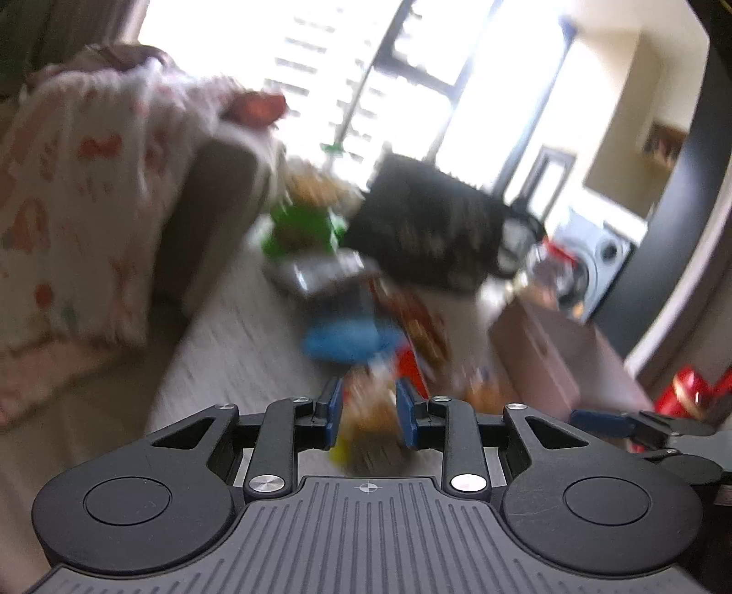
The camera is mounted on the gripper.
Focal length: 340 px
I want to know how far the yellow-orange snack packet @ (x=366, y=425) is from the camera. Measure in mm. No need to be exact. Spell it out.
Two hundred fifteen millimetres.
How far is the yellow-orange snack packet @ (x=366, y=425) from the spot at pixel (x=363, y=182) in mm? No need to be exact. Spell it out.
Two hundred ninety millimetres.
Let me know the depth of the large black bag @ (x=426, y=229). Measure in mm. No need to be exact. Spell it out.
Four hundred thirty-nine millimetres.
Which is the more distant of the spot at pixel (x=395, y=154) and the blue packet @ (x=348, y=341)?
The spot at pixel (x=395, y=154).
